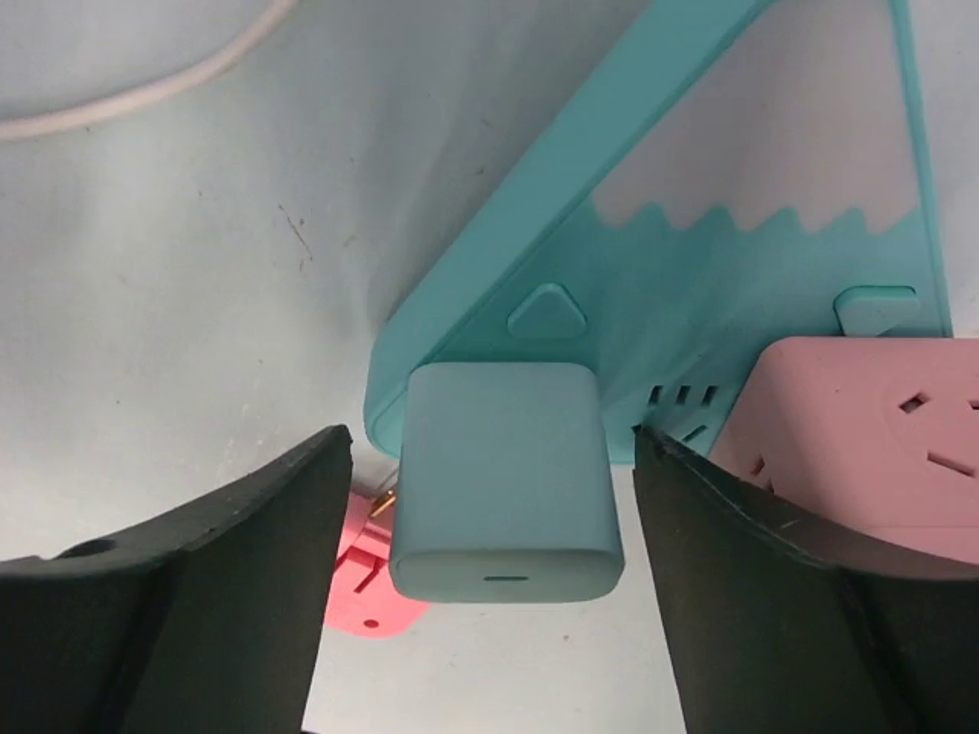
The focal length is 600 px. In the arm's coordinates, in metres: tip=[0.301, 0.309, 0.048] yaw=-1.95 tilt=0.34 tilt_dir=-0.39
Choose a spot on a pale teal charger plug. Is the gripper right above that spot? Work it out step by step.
Pale teal charger plug: pixel (505, 516)
Going straight down, the gripper lands at: (491, 438)
Gap right in the picture ≈ 0.003 m
Gap up in the picture ≈ 0.017 m, after correcting for the viewing angle (in raw pixels, the point is below the landing spot)
Picture right, in the arm's axes = (cos(yaw), sin(yaw)) = (cos(-1.95), sin(-1.95)) = (-0.370, -0.929)
Picture up, in the arm's axes = (-sin(yaw), cos(yaw)) = (0.929, -0.370)
Move = gap right × picture right + gap up × picture up = 0.003 × (-0.370, -0.929) + 0.017 × (0.929, -0.370) = (0.015, -0.009) m
Goal = tip + move = (0.301, 0.309) + (0.015, -0.009) = (0.316, 0.300) m
Distance to move = √(0.015² + (-0.009)²) = 0.017 m
Lined up (within 0.02 m)? 0.017 < 0.02, so yes
